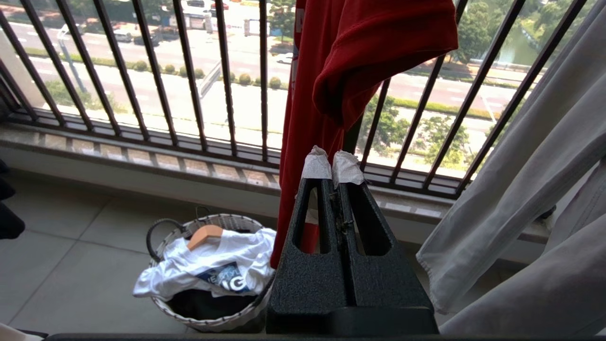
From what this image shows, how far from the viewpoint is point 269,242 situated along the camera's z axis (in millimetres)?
875

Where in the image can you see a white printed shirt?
(208, 270)
